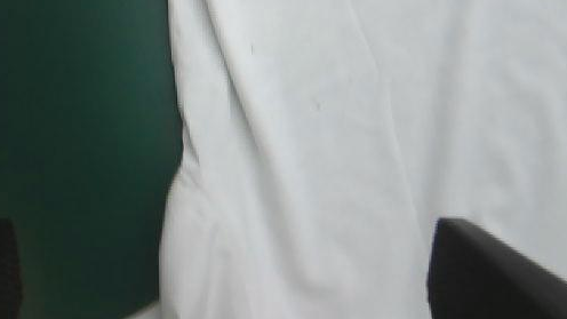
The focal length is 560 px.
**Question:** For the T-shirt at (375, 127), what's the left/right correction for the gripper?
**Answer:** right 3.6 inches

**Question:** How much does the wrist need to advance for the fingertips to be even with the T-shirt at (375, 127)?
**Answer:** about 8.2 inches

